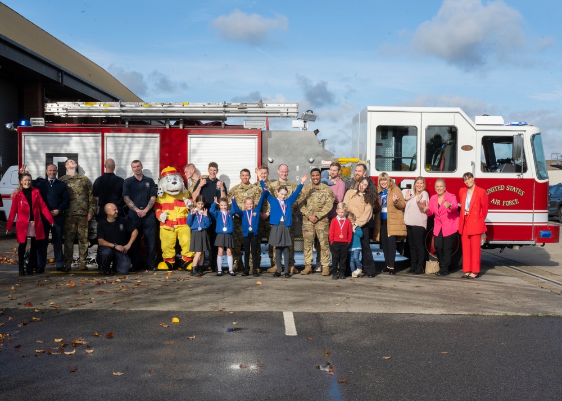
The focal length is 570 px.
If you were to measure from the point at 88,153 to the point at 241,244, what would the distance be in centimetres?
368

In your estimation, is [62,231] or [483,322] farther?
[62,231]

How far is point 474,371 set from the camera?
198 inches

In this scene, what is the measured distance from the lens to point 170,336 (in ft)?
20.0

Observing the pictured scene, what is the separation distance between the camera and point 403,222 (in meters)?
10.2

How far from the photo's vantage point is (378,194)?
10.1 m

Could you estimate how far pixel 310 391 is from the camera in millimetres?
4547

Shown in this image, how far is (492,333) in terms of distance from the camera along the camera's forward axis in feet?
20.7

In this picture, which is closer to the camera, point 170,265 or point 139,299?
point 139,299

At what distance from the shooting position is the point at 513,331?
645 centimetres

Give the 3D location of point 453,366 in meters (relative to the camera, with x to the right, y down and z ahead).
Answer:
(1.56, 1.50, 5.16)

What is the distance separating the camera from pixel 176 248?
35.7 feet

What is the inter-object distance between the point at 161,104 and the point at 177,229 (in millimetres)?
2596

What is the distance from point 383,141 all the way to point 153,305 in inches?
217

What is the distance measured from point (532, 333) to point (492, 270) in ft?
16.7

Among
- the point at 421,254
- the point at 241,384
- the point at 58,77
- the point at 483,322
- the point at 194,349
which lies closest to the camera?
the point at 241,384

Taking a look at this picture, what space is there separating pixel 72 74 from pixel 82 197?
52.1 ft

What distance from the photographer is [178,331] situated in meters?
6.31

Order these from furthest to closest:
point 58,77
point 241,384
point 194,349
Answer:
point 58,77 → point 194,349 → point 241,384

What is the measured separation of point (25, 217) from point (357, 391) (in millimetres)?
7358

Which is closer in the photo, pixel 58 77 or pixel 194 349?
pixel 194 349

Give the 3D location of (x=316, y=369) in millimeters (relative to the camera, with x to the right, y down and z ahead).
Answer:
(316, 1500, 5070)

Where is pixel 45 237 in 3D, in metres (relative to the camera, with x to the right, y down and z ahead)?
(-4.14, 0.66, 10.07)
